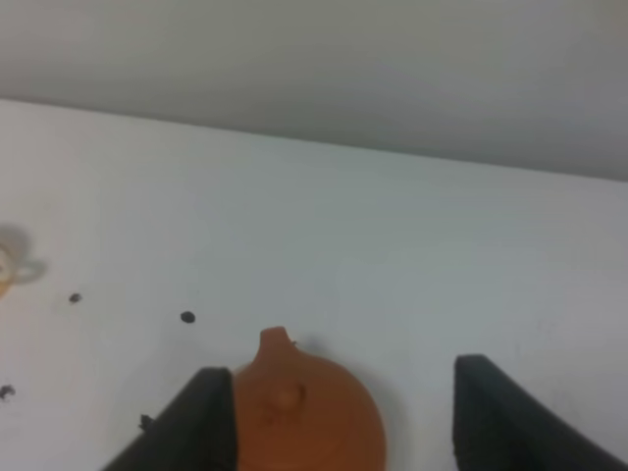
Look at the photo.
What's the depth of the point at (521, 45) in this frame? Roughly is fine. Tell me briefly.
Answer: About 467 mm.
Which is at a greater distance from the camera, the point at (111, 394) or the point at (37, 233)? Tell me briefly.
Answer: The farther one is the point at (37, 233).
Camera-to-point at (318, 149) range? Roughly is fine. Tell me briefly.
Answer: Maybe 503 mm.
What is the depth value of the point at (1, 295)? Roughly is fine. Tell me briefly.
Answer: I'd say 394 mm.
How far away from the viewer does the point at (461, 219) sit? Roughly is fine. Tell me briefly.
Answer: 460 mm from the camera.
How much distance separates the camera from the point at (34, 205)? Roughly is fine. Tell me briefly.
Answer: Its depth is about 451 mm.
